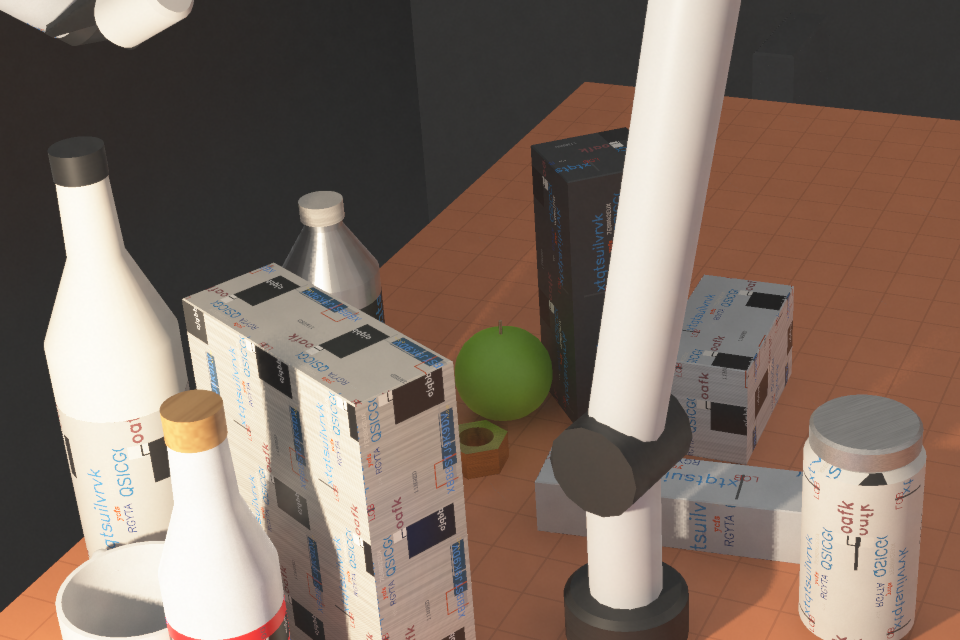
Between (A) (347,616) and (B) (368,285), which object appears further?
(B) (368,285)

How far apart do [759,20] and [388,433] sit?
2.56m

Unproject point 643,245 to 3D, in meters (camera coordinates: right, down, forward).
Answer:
(0.081, -0.037, 0.837)

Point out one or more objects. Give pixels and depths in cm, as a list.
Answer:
- jar [861,519]: 92.0 cm
- bottle [110,361]: 93.5 cm

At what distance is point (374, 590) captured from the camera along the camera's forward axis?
0.86 m

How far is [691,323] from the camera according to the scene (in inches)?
45.97

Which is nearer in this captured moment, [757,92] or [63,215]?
[63,215]

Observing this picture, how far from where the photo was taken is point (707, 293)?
120.5cm

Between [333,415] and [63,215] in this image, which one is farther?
[63,215]

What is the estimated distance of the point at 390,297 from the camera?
139.0 cm

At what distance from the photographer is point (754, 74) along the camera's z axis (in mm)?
2785

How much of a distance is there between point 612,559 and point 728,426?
218 mm

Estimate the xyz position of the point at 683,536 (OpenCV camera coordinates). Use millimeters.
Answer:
(127, 135, 1058)

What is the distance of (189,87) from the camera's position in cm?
150.8

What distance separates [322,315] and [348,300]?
0.26 m

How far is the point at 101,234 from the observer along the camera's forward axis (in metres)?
0.92

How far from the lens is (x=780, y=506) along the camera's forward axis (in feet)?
3.38

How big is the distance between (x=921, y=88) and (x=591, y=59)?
64.0 cm
